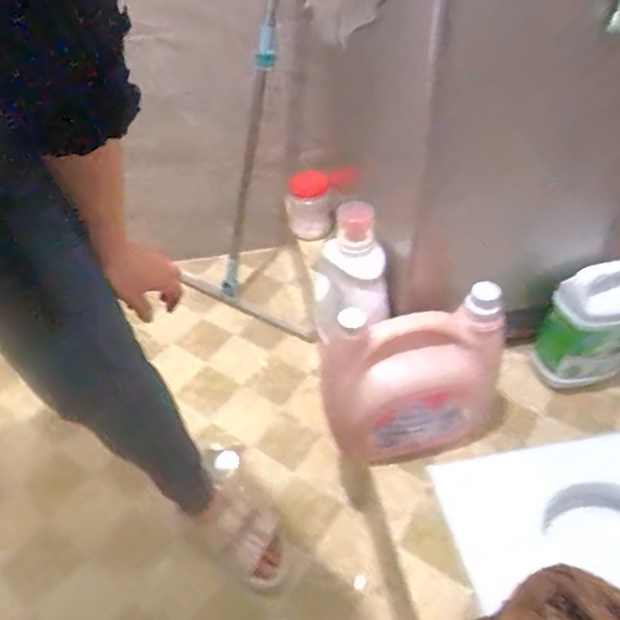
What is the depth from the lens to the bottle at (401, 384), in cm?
76.5
